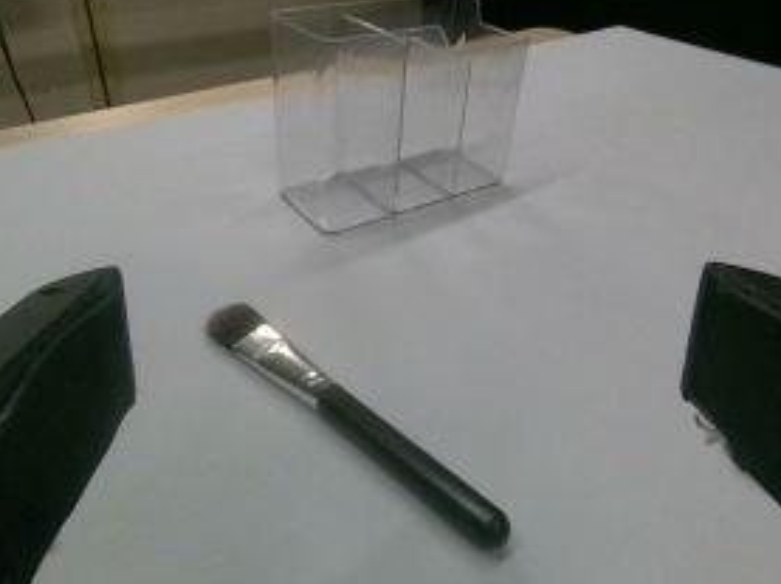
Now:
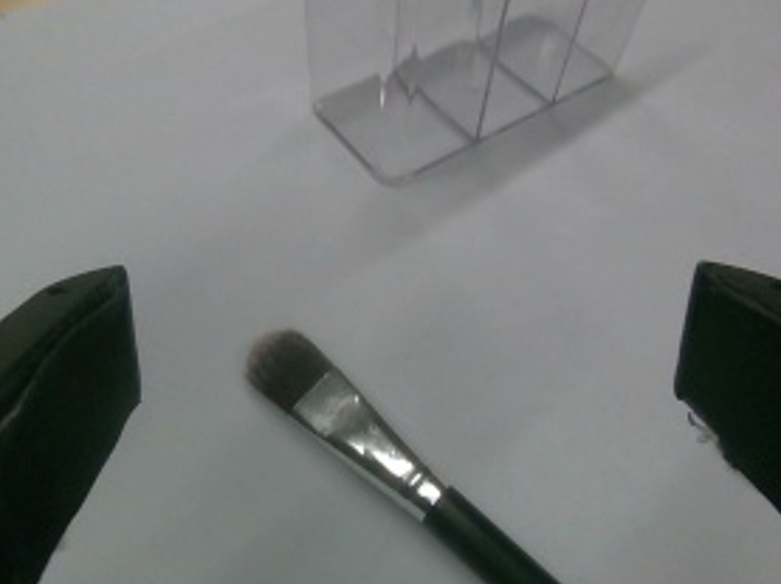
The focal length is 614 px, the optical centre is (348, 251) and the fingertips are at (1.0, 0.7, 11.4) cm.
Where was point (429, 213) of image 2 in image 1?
[358, 251]
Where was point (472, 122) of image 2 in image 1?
[392, 203]
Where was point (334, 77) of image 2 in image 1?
[295, 177]
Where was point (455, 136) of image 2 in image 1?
[379, 210]
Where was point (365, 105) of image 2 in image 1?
[314, 192]
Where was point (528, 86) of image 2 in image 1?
[436, 185]
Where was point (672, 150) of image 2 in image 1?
[540, 226]
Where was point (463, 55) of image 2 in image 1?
[389, 169]
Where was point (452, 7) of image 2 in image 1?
[377, 144]
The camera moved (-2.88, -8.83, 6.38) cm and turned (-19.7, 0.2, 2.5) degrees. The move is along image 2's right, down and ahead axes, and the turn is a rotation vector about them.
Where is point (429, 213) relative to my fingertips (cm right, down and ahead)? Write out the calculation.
Same point in image 1: (358, 251)
Lens distortion: small
With the camera's turn undone = (358, 251) rotated by (19.7, -0.2, -2.5) degrees = (352, 31)
Parallax in y = 31 - 213 = -182 px
Pixels from centre = 31 - 251 = -220 px
Depth = (focal length * move down - pixels from centre * move ahead) / parallax = (614 * (-8.83) - (-220) * 6.38) / (-182) = (-5421.62 - (-1403.6)) / (-182) = -4018.02 / (-182) = 22.1 cm
Right of the camera = (x - centre x) * depth / focal length = (429 - 348) * 22.1 / 614 = 2.9 cm
Down from the camera = (y - centre y) * depth / focal length = (213 - 251) * 22.1 / 614 = -1.4 cm
From the fingertips = (right, down, depth) - fingertips = (2.9, -1.4, 22.1) - (1.0, 0.7, 11.4) = (1.9, -2.1, 10.7) cm
Between the fingers? no
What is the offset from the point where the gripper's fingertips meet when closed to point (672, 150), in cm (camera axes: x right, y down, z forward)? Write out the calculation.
Same point in image 1: (540, 226)
Lens distortion: small
With the camera's turn undone = (540, 226) rotated by (19.7, -0.2, -2.5) degrees = (547, -7)
Parallax in y = -7 - 150 = -157 px
Pixels from centre = -7 - 251 = -258 px
Depth = (focal length * move down - pixels from centre * move ahead) / parallax = (614 * (-8.83) - (-258) * 6.38) / (-157) = (-5421.62 - (-1646.04)) / (-157) = -3775.58 / (-157) = 24.0 cm
Right of the camera = (x - centre x) * depth / focal length = (672 - 348) * 24.0 / 614 = 12.7 cm
Down from the camera = (y - centre y) * depth / focal length = (150 - 251) * 24.0 / 614 = -3.9 cm
From the fingertips = (right, down, depth) - fingertips = (12.7, -3.9, 24.0) - (1.0, 0.7, 11.4) = (11.7, -4.6, 12.6) cm
Between the fingers? no
